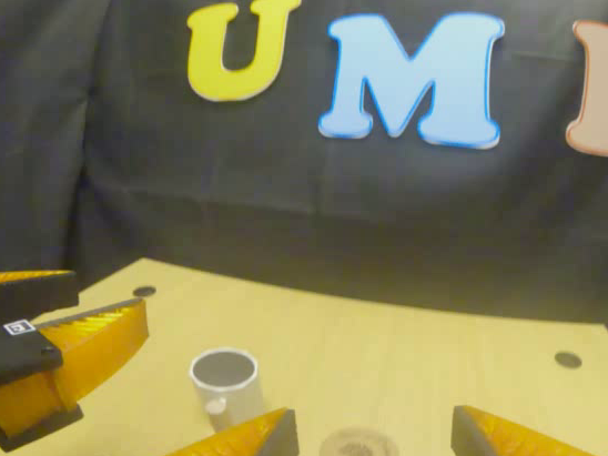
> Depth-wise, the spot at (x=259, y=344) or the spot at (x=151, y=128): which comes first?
spot at (x=259, y=344)
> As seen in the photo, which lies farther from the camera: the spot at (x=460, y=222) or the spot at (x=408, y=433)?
spot at (x=460, y=222)
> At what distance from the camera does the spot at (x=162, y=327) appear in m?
0.579
